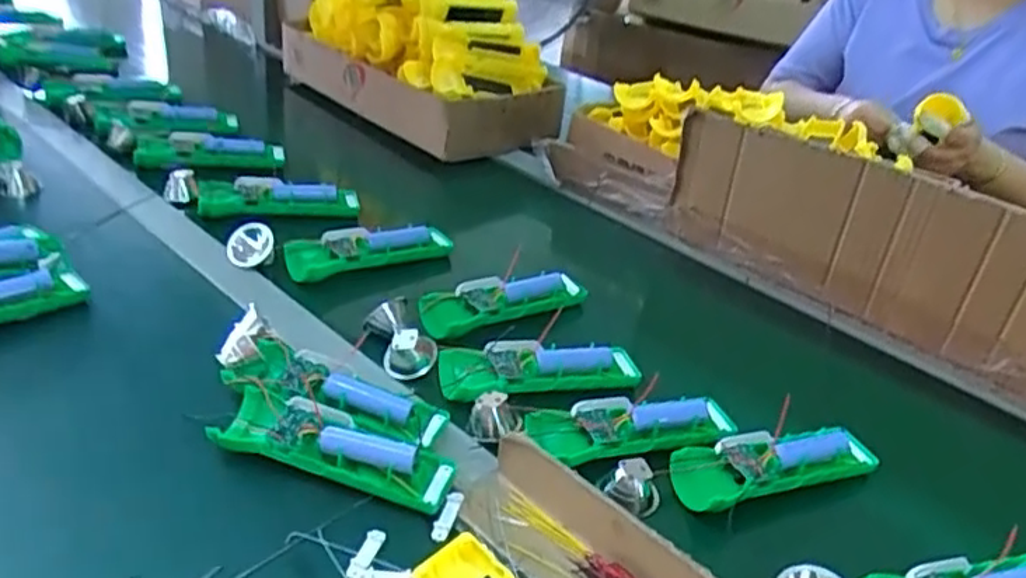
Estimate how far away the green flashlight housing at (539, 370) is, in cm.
66.0
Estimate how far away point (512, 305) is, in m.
0.726
